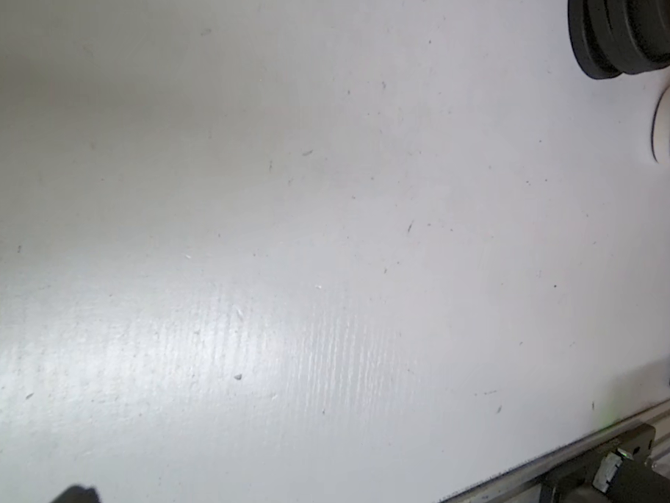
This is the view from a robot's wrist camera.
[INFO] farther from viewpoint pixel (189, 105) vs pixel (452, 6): pixel (452, 6)
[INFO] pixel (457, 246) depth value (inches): 10.6
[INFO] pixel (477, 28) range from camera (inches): 9.6
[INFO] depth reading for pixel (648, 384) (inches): 19.0
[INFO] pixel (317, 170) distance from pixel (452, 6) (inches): 4.1
